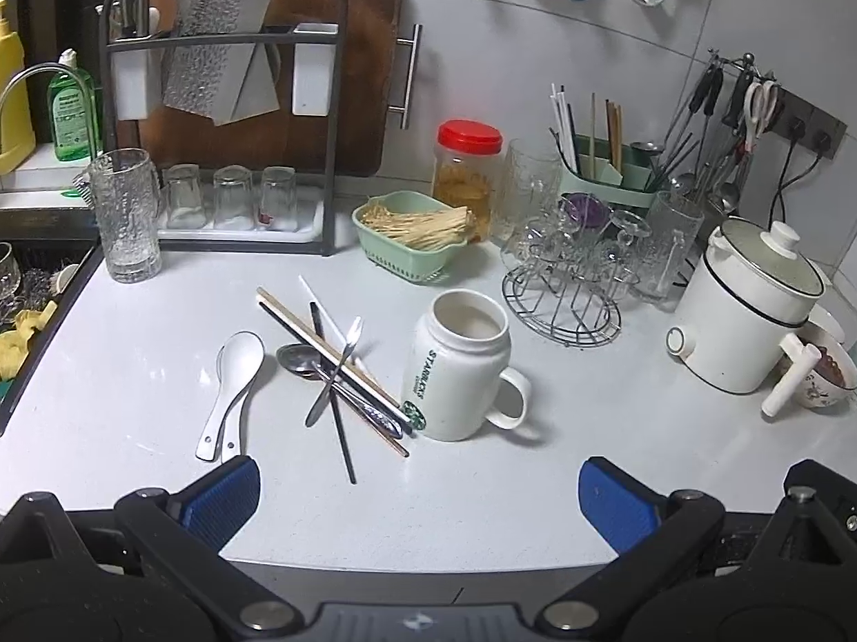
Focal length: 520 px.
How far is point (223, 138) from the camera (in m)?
0.640
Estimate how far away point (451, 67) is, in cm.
66.9
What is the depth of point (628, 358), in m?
0.624
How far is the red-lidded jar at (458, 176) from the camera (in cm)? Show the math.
Physical size ~ 8.7 cm
Opposite edges: (434, 171), (494, 184)
Size in the image = sqrt((494 - 434)**2 + (184 - 171)**2) = 61 px
Distance from the camera = focal length * physical size / size in the image = 520 * 8.7 / 61 = 74.2 cm
